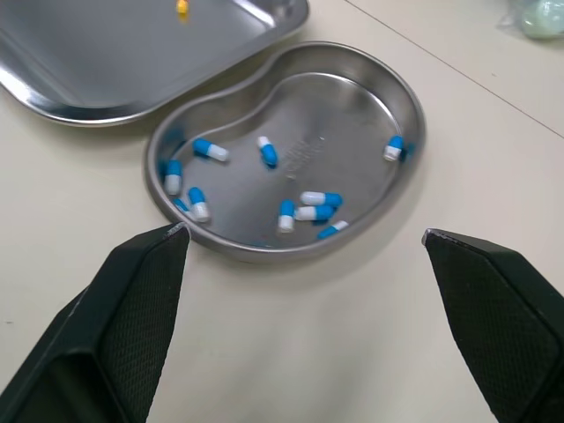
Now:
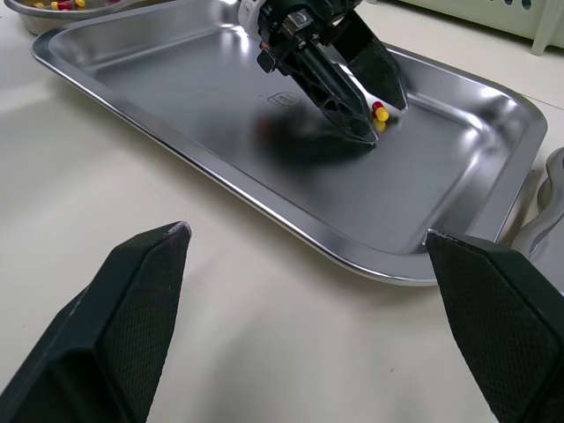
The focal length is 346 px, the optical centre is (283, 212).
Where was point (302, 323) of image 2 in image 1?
[15, 154]
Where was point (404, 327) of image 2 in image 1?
[93, 163]
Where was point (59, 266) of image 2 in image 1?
out of view
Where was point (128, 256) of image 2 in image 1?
on the gripper
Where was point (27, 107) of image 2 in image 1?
out of view
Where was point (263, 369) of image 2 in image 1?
out of view
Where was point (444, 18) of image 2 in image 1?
out of view
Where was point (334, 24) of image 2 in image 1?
out of view
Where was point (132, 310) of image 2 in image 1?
on the gripper
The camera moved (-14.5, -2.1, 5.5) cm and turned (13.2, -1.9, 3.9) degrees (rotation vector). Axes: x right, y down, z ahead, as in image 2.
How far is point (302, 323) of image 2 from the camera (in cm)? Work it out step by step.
Same point in image 1: (15, 154)
Lens distortion: small
Without the rotation = (15, 154) rotated by (-13.2, 1.9, -3.9) degrees = (34, 252)
Disparity in x = 34 - 302 = -268 px
Pixels from centre = 34 - 283 = -249 px
Depth = (focal length * move right - pixels from centre * move ahead) / disparity = (346 * (-14.5) - (-249) * 5.5) / (-268) = (-5017 - (-1369.5)) / (-268) = -3647.5 / (-268) = 13.6 cm
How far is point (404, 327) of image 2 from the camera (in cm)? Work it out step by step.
Same point in image 1: (93, 163)
Lens distortion: small
Without the rotation = (93, 163) rotated by (-13.2, 1.9, -3.9) degrees = (108, 256)
Disparity in x = 108 - 404 = -296 px
Pixels from centre = 108 - 283 = -175 px
Depth = (focal length * move right - pixels from centre * move ahead) / disparity = (346 * (-14.5) - (-175) * 5.5) / (-296) = (-5017 - (-962.5)) / (-296) = -4054.5 / (-296) = 13.7 cm
